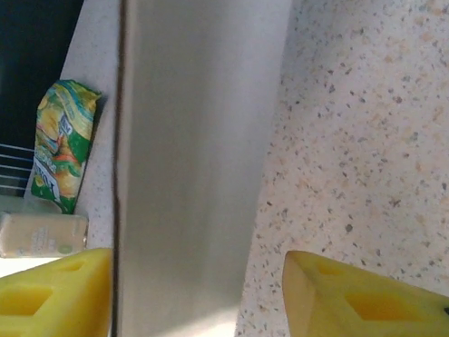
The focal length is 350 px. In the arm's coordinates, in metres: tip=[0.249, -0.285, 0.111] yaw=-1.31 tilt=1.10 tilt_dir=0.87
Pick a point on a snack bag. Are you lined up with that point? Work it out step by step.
Snack bag: at (65, 110)
Where the gripper would land if lowered straight down: (370, 267)
Offset right in the picture: about -0.301 m
Offset up in the picture: about 0.167 m
Picture right, in the arm's axes = (cos(yaw), sin(yaw)) = (cos(-1.31), sin(-1.31)) = (0.258, -0.966)
Picture up, in the arm's axes = (-sin(yaw), cos(yaw)) = (0.966, 0.258)
Move = offset right * picture right + offset up * picture up = -0.301 * (0.258, -0.966) + 0.167 * (0.966, 0.258) = (0.084, 0.334) m
New position = tip + move = (0.249, -0.285) + (0.084, 0.334) = (0.333, 0.049) m
Length of the move = sqrt(0.084^2 + 0.334^2) = 0.344 m
Lined up (within 0.02 m)? 0.344 >= 0.02, so no
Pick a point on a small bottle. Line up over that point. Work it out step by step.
Small bottle: at (4, 234)
Where the gripper would land if lowered straight down: (370, 267)
Offset right in the picture: about -0.294 m
Offset up in the picture: about 0.027 m
Picture right, in the arm's axes = (cos(yaw), sin(yaw)) = (cos(-1.31), sin(-1.31)) = (0.258, -0.966)
Picture up, in the arm's axes = (-sin(yaw), cos(yaw)) = (0.966, 0.258)
Move = offset right * picture right + offset up * picture up = -0.294 * (0.258, -0.966) + 0.027 * (0.966, 0.258) = (-0.050, 0.291) m
New position = tip + move = (0.249, -0.285) + (-0.050, 0.291) = (0.199, 0.006) m
Length of the move = sqrt((-0.050)^2 + 0.291^2) = 0.295 m
Lined up before the move (within 0.02 m)? 0.295 >= 0.02, so no
